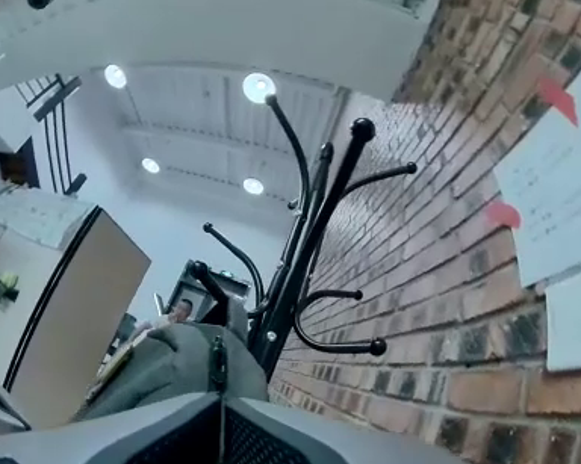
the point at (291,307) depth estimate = 11.2 inches
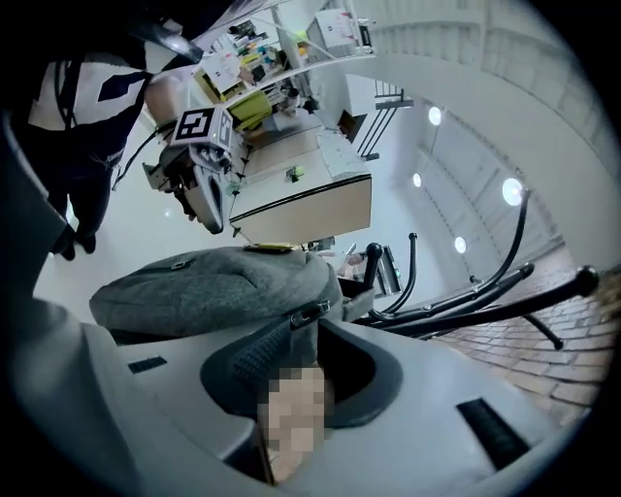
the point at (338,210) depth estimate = 68.2 inches
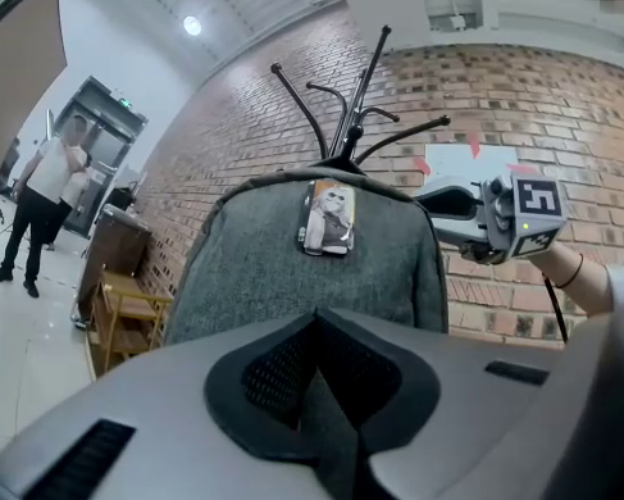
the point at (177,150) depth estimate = 79.5 inches
